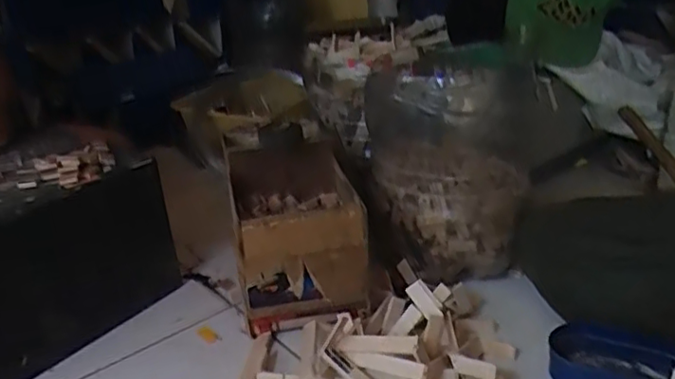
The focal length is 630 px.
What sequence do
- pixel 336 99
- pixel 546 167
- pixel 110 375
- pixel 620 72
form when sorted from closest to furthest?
1. pixel 110 375
2. pixel 336 99
3. pixel 620 72
4. pixel 546 167

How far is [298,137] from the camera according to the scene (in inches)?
33.97

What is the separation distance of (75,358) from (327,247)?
344 mm

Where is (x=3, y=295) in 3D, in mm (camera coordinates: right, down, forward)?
(-403, 127, 763)

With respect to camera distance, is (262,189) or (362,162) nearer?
(262,189)

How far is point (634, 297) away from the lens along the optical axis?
2.642 ft

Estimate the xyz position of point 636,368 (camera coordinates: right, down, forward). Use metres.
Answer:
(0.345, 0.206, 0.730)

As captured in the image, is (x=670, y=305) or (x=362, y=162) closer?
(x=670, y=305)

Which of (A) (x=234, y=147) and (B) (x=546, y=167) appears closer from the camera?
(A) (x=234, y=147)

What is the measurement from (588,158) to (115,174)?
0.876 m

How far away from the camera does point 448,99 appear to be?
821 millimetres

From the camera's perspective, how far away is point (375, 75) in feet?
2.864

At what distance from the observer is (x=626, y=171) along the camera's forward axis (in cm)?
118.7

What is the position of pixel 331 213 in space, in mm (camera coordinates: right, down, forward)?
(-7, 29, 747)

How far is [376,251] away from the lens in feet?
2.992

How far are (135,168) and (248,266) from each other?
0.207 metres

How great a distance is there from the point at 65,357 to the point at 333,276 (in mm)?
347

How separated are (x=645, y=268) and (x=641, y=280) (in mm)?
16

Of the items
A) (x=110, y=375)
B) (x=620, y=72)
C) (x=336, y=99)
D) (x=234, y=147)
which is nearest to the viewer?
(x=110, y=375)

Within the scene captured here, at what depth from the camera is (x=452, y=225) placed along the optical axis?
2.751ft

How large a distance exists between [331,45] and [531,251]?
45.1 centimetres

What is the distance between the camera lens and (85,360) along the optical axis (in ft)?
2.559

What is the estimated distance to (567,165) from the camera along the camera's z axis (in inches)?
48.32
